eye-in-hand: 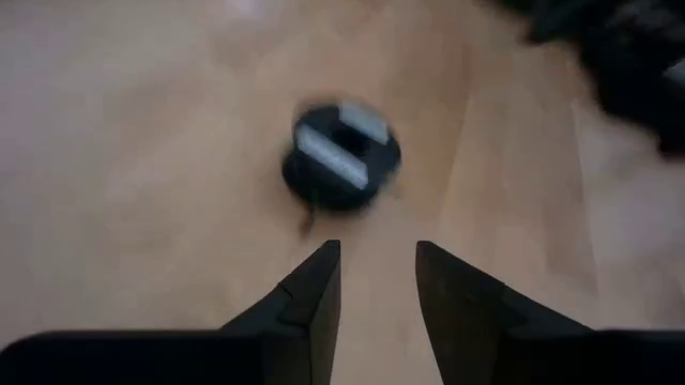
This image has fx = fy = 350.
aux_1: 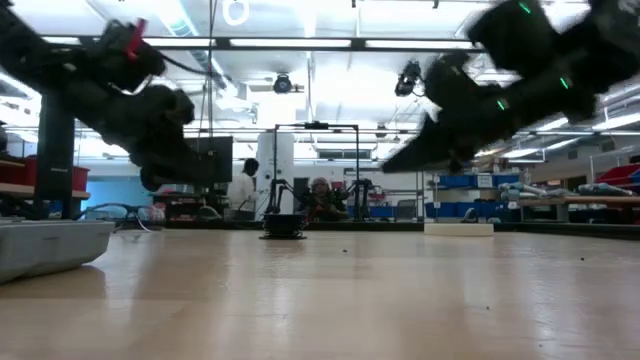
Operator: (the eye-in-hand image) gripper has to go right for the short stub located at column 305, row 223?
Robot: No.
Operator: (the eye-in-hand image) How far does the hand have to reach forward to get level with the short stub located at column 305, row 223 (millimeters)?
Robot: 84 mm.
